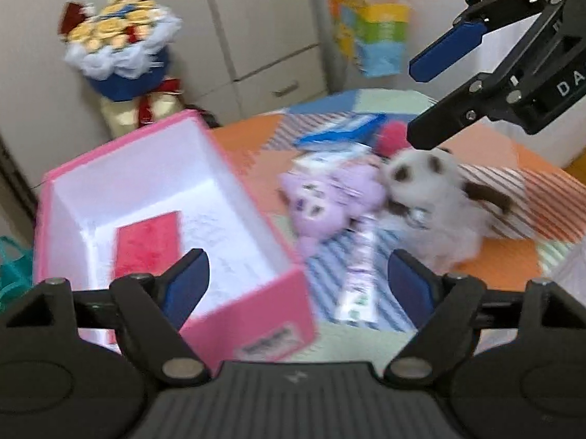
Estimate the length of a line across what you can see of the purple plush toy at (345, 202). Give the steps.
True span ≈ 10.2 cm
Opposite edges: (290, 217), (386, 192)
Span in the image = √((386 − 290)² + (217 − 192)²) = 99 px
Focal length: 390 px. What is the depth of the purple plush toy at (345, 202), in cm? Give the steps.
Distance from the camera = focal length × true span ÷ span in the image = 390 × 10.2 ÷ 99 = 40.2 cm
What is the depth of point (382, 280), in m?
0.35
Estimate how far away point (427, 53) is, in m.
0.23
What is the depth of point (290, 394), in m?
0.05
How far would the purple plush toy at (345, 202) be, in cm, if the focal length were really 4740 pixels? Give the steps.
Distance from the camera = focal length × true span ÷ span in the image = 4740 × 10.2 ÷ 99 = 488.4 cm
